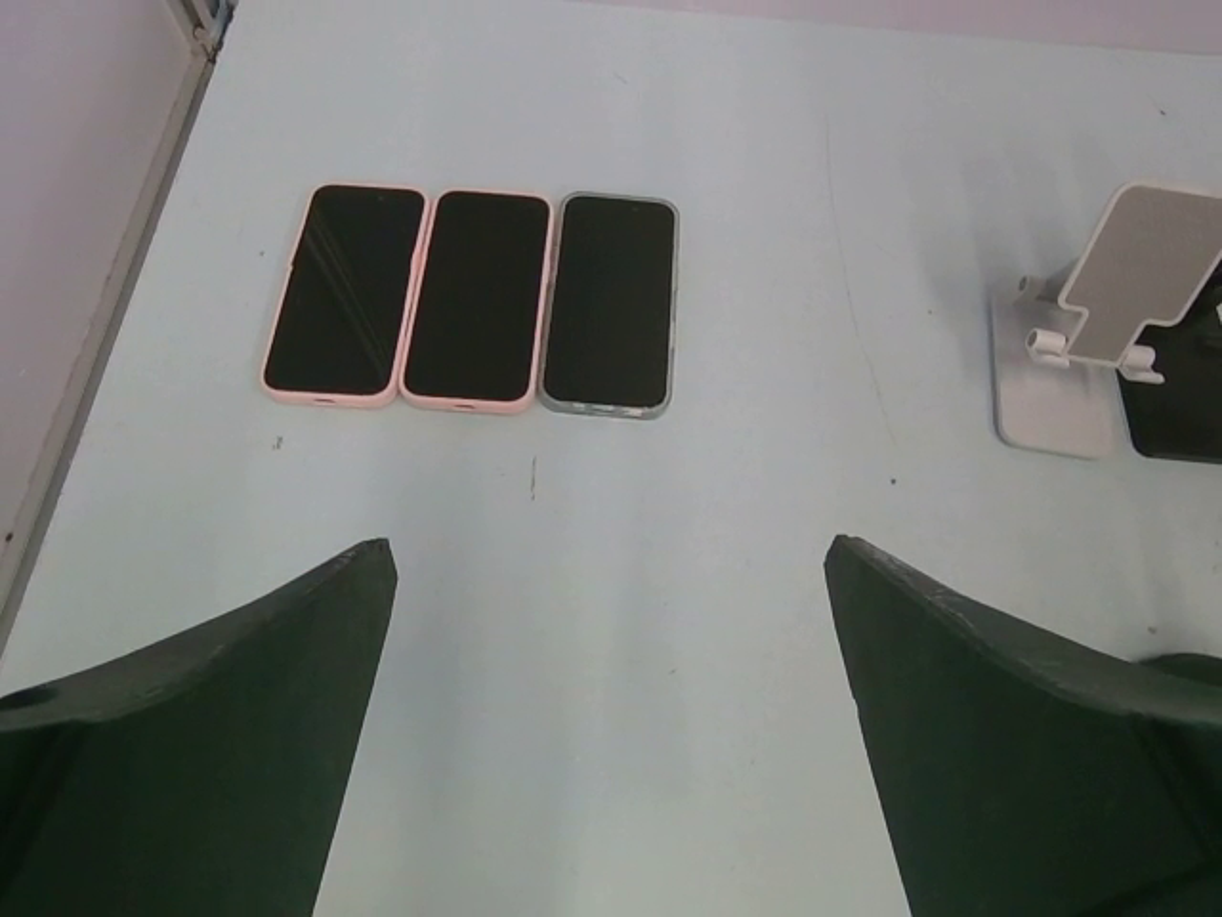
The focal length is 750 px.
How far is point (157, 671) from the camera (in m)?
0.09
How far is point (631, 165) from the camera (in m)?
0.49
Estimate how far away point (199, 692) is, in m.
0.08
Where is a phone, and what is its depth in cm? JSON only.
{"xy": [340, 316], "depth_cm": 42.1}
